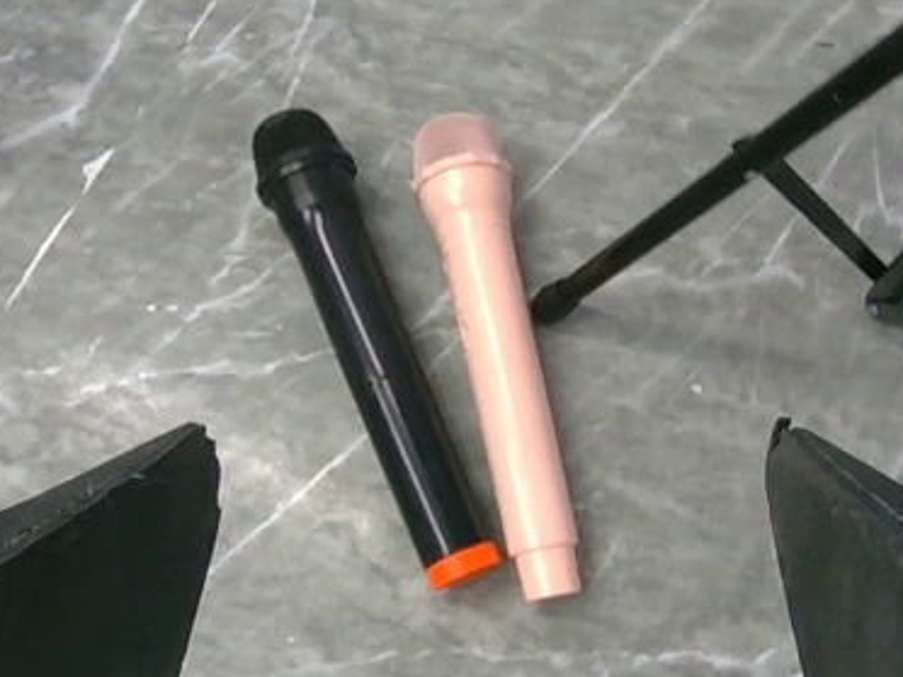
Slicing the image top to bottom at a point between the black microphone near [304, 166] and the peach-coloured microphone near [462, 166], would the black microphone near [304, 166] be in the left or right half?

left

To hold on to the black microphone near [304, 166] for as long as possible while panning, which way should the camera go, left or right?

left

